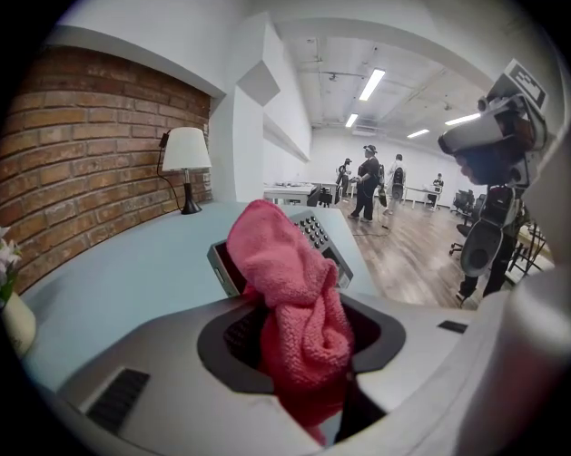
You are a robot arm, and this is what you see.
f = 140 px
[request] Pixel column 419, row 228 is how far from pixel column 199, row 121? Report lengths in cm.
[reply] around 380.0 cm
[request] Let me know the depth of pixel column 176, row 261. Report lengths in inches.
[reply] around 9.6 in
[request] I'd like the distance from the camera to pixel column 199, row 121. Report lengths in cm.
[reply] around 59.3 cm
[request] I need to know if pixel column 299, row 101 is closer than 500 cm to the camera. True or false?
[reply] true
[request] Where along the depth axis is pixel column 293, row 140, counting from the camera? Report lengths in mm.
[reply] around 2079 mm
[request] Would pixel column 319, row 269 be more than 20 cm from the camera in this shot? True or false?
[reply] false
